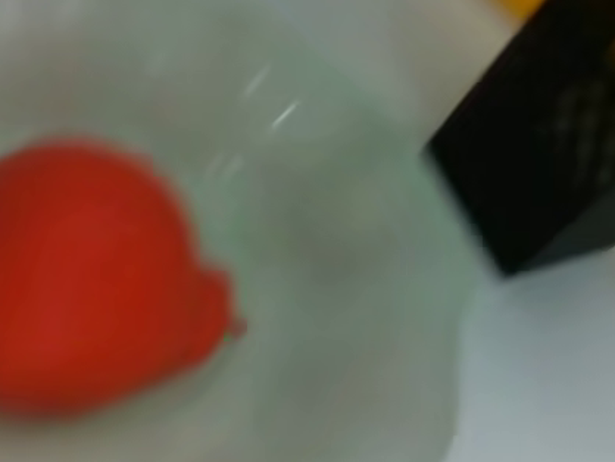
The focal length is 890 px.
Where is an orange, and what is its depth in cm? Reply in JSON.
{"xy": [62, 278], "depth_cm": 24.0}
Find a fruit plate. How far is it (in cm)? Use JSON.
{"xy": [371, 243], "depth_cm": 34.8}
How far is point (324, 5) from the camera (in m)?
0.44
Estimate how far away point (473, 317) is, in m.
0.36
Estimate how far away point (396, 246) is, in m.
0.35
